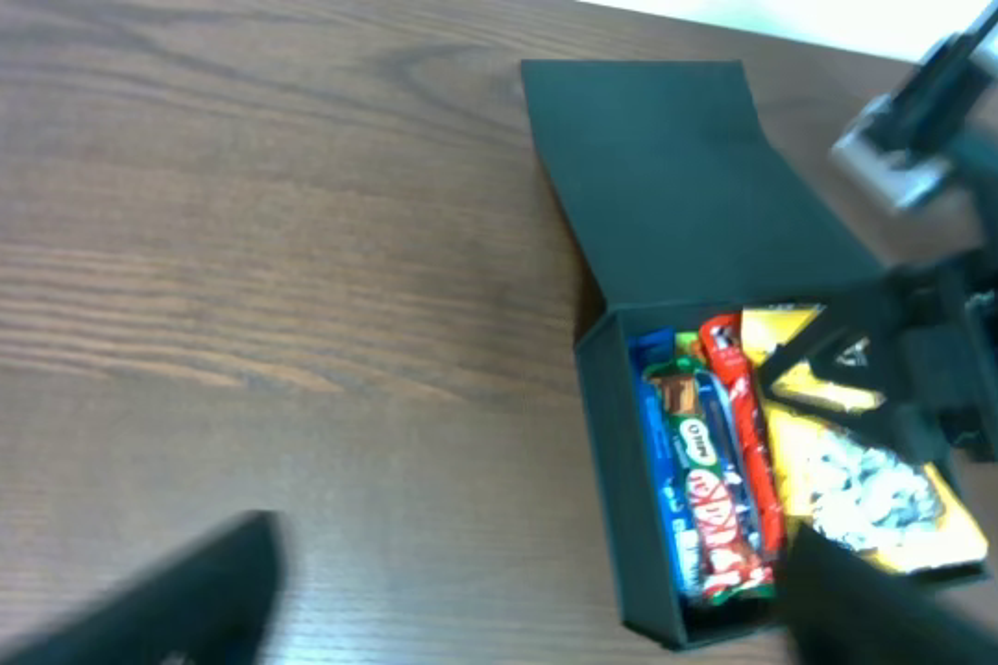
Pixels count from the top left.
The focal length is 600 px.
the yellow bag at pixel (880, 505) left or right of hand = Right
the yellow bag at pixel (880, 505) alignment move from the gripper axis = Right 0.202 m, then down 0.164 m
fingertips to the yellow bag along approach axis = 0.191 m
